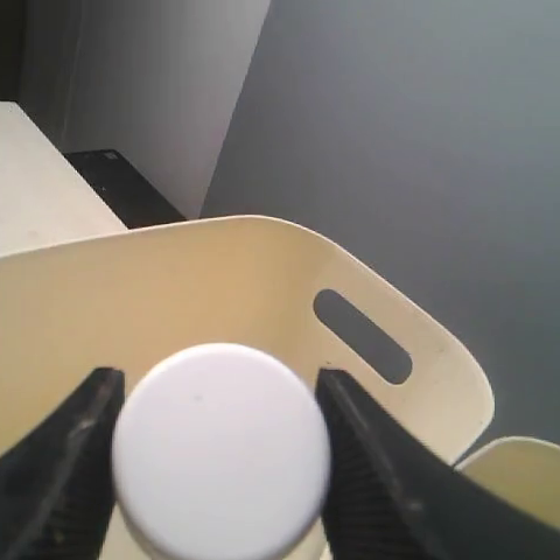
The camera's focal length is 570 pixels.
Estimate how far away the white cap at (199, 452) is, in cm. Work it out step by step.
Physical size ≈ 3.2 cm
Edge pixels: (112, 452), (329, 452)
Size in pixels = 329 − 112 = 217 px
Distance from the camera = focal length × physical size / size in pixels = 570 × 3.2 / 217 = 8.4 cm
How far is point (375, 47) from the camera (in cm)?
71.8
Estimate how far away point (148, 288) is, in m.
0.344
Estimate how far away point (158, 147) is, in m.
1.211
